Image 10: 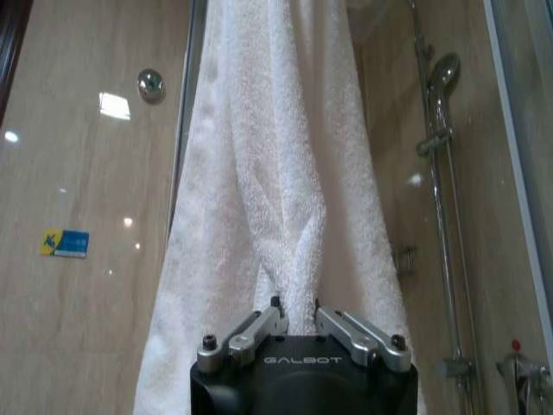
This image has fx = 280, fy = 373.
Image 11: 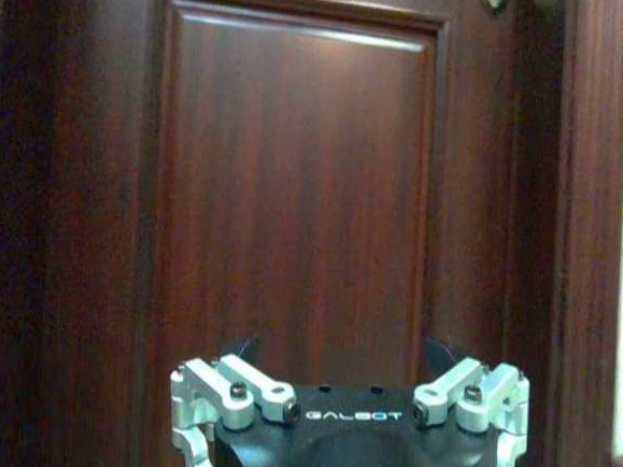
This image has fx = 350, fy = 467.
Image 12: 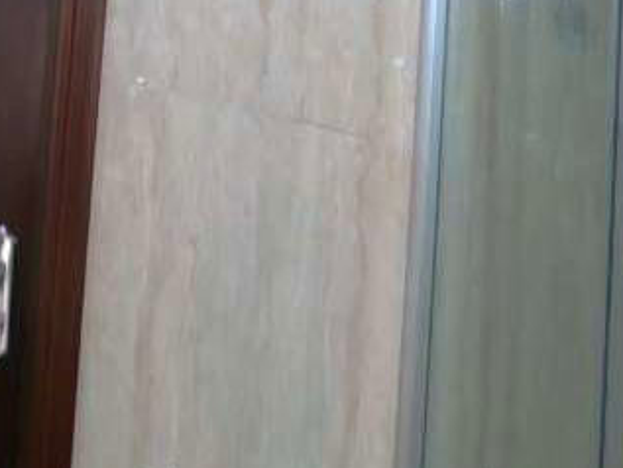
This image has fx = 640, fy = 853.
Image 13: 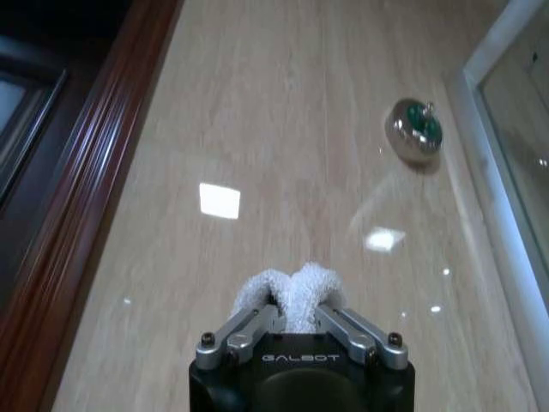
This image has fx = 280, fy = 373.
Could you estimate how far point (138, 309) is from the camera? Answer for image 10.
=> 92.3 cm.
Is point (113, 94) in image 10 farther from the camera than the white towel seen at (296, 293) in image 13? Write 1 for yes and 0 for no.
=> 1
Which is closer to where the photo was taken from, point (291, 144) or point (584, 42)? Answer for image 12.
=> Point (584, 42).
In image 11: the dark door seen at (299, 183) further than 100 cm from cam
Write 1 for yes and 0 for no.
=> 0
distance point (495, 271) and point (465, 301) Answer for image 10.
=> 11.7 cm.
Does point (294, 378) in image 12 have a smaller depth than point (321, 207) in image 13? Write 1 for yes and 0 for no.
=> 0
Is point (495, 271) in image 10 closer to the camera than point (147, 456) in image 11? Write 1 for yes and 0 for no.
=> 0
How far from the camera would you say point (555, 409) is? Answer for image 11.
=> 44.0 cm.
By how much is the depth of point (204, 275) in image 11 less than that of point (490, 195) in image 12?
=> 51.4 cm.
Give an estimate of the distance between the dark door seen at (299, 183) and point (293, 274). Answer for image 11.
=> 10.4 cm.
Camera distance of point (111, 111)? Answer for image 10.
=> 100.4 cm.
